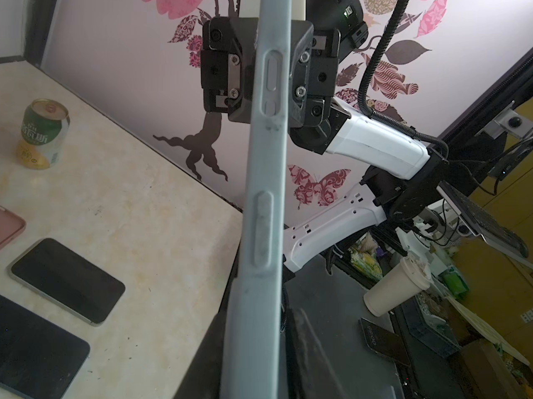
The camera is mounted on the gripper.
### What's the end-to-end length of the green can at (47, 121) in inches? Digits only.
4.8

